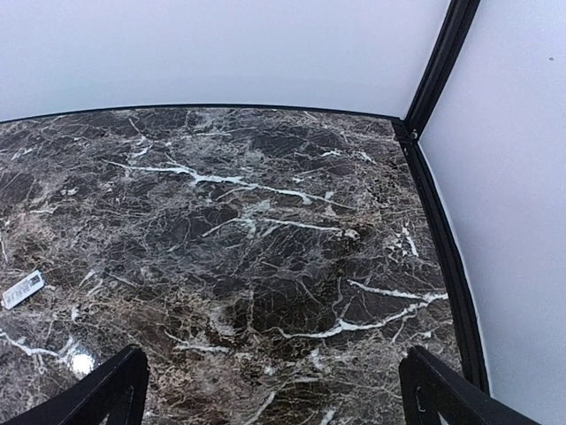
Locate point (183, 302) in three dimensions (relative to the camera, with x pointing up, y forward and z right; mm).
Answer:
(-83, 268, -86)

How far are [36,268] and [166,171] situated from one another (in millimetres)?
200

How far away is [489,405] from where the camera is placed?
0.168 ft

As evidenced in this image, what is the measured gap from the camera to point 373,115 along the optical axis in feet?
1.591

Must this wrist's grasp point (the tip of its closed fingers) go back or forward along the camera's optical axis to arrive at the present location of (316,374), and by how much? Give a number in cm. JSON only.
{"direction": "forward", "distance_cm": 14.5}

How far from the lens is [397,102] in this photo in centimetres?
46.5

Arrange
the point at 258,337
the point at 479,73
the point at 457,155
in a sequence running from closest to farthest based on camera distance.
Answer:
the point at 258,337 < the point at 479,73 < the point at 457,155

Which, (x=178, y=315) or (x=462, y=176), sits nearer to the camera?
(x=178, y=315)

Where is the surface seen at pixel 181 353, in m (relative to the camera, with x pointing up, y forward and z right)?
(-0.124, 0.240, -0.082)

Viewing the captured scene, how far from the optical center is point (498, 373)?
0.249m

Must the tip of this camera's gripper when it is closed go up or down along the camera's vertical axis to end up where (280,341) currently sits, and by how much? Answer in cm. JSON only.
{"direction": "down", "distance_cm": 6.2}

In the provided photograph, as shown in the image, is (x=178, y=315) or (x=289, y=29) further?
(x=289, y=29)

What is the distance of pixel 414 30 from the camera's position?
360 millimetres

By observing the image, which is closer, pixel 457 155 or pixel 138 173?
pixel 138 173

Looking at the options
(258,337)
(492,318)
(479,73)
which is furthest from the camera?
(479,73)

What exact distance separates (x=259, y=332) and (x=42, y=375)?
0.224m

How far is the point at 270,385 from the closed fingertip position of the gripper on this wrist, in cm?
16.7

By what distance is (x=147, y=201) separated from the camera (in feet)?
1.084

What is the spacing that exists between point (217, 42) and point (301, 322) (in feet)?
1.248

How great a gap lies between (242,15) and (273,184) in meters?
0.240

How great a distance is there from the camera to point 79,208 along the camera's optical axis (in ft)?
1.042

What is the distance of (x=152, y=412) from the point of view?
8.11 inches

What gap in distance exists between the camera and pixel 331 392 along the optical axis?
0.751 ft

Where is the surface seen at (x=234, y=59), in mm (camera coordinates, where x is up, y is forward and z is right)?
(227, 408, -59)

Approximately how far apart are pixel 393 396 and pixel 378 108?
43.1 cm

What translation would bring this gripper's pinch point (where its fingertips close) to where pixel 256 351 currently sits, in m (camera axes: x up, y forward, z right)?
(-0.069, 0.154, -0.016)

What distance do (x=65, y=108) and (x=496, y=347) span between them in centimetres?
75.8
